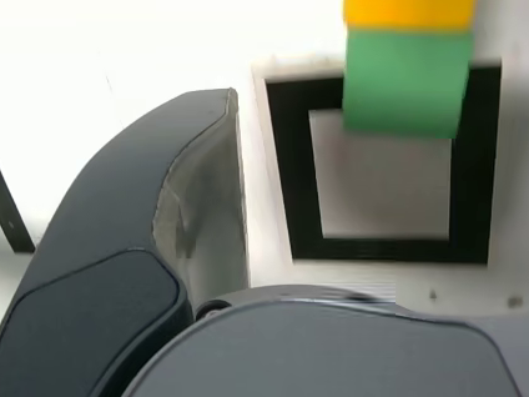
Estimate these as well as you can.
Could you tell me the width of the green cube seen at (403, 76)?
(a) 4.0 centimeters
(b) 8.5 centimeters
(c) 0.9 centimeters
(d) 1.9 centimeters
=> (a) 4.0 centimeters
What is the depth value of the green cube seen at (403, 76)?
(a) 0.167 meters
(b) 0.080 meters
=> (a) 0.167 meters
